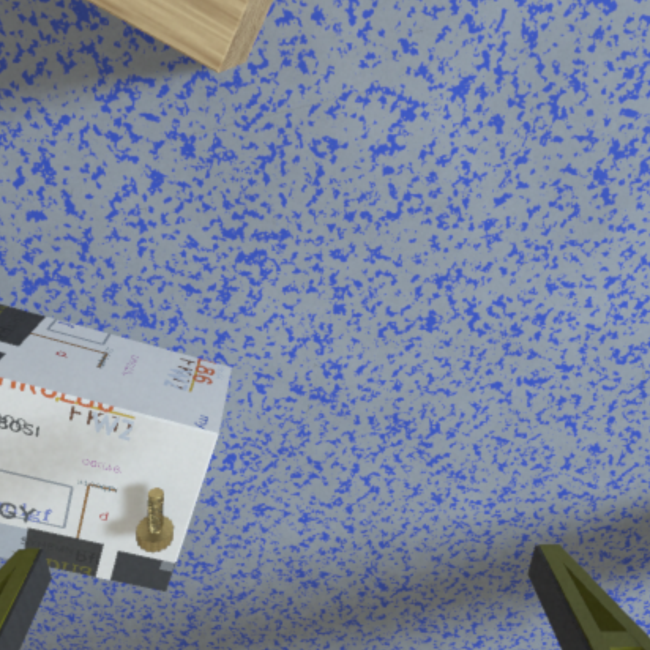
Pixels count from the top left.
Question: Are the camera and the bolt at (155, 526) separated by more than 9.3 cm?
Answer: Yes

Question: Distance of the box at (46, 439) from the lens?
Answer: About 20.3 cm

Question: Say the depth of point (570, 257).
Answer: About 23.3 cm

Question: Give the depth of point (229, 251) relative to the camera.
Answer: About 22.4 cm

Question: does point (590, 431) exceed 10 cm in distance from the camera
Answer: Yes

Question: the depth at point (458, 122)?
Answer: About 20.6 cm

